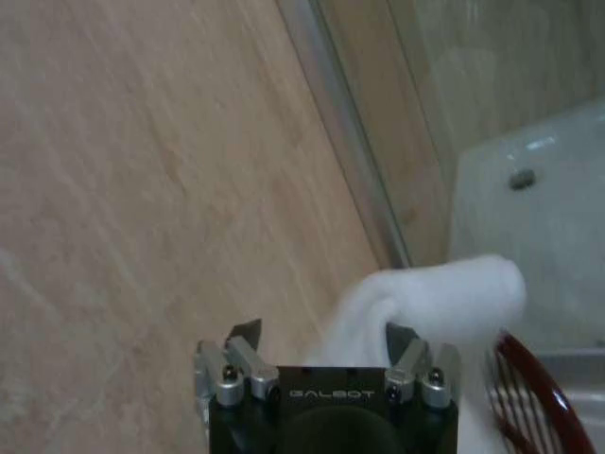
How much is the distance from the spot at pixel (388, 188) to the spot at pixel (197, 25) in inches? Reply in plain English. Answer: Approximately 12.9 inches.
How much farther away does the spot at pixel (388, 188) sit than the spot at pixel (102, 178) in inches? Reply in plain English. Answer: The spot at pixel (388, 188) sits 11.1 inches further back.
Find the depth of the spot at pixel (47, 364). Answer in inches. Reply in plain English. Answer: It's roughly 7.3 inches from the lens.
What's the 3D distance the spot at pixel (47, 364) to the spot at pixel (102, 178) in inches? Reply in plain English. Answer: Approximately 3.8 inches.
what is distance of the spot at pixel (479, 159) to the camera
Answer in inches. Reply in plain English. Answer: About 44.3 inches.
